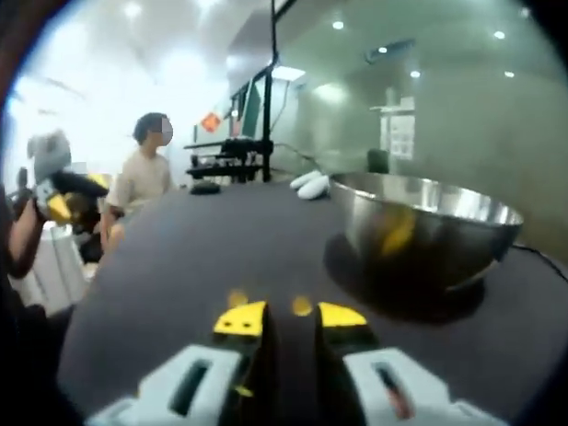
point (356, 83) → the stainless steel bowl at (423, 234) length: 75.6 cm
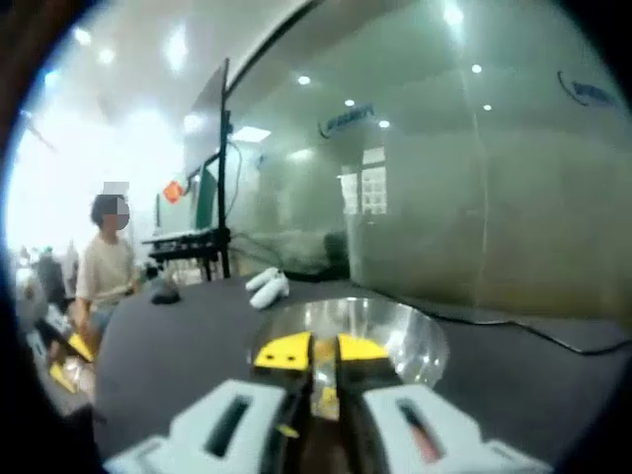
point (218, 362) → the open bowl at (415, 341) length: 27.8 cm
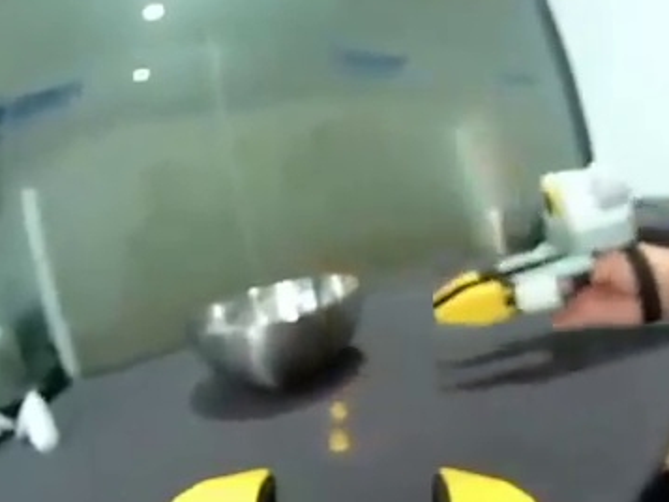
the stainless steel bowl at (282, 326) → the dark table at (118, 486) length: 20.4 cm
